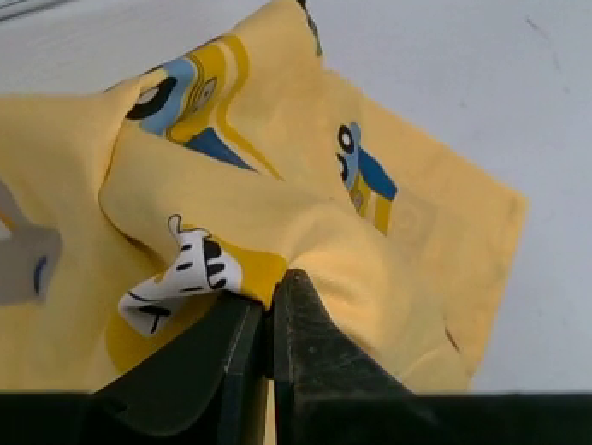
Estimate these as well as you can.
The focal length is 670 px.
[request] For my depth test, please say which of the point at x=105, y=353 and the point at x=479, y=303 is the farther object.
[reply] The point at x=479, y=303.
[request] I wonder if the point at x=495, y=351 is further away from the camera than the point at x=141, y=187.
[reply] Yep.
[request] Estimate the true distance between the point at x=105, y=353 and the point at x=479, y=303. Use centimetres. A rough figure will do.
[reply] Roughly 30 cm.
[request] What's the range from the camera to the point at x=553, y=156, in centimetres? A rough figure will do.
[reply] Roughly 45 cm.
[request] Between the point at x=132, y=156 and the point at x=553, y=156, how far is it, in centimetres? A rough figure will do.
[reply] Roughly 37 cm.
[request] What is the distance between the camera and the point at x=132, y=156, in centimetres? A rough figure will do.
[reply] Roughly 16 cm.
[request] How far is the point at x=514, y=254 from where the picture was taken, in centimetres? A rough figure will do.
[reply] Roughly 42 cm.
